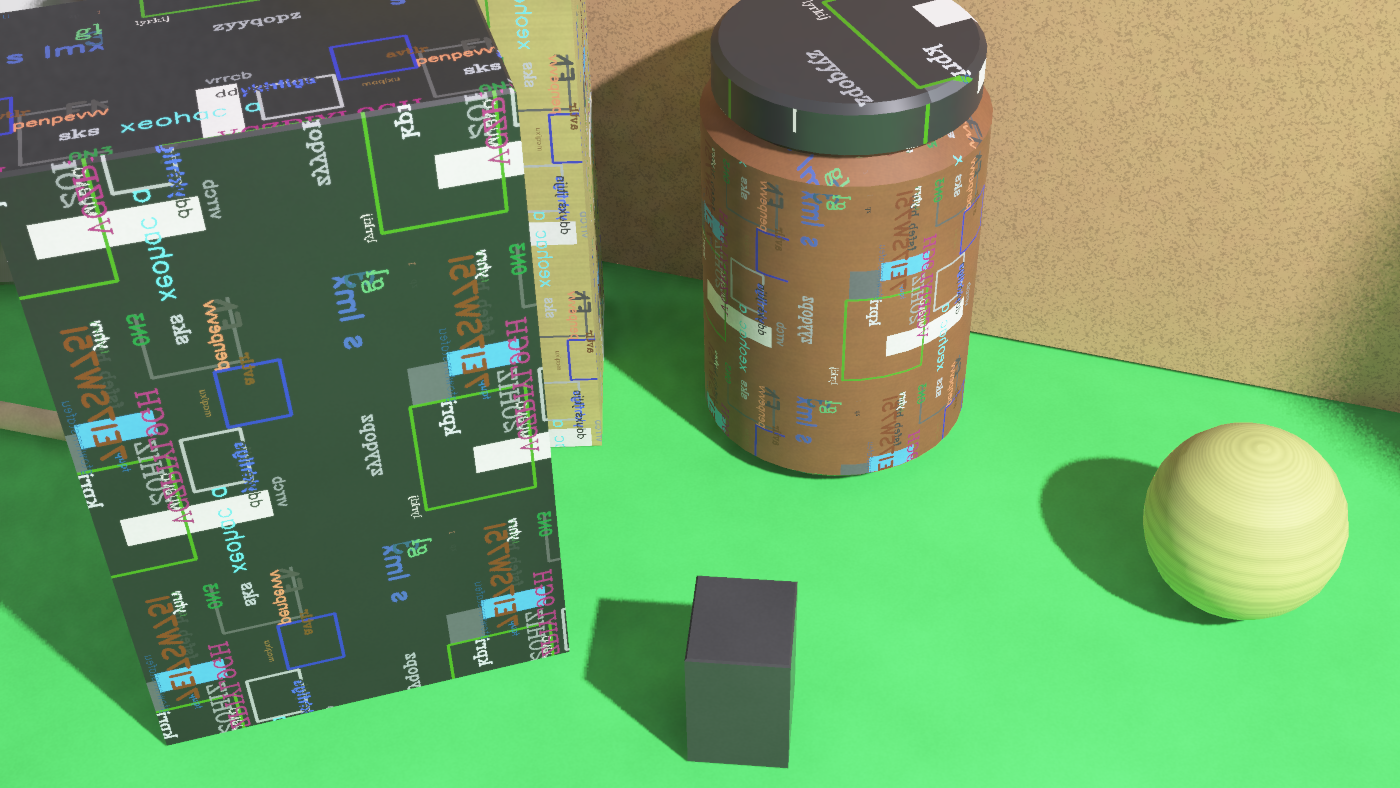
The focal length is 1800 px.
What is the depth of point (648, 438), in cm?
51.3
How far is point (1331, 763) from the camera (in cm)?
42.2
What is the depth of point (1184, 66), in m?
0.468
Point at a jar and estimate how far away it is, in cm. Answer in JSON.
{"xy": [841, 226], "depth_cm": 43.7}
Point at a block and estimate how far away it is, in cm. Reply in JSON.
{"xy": [741, 671], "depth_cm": 40.2}
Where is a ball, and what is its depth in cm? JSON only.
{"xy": [1245, 521], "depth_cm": 42.5}
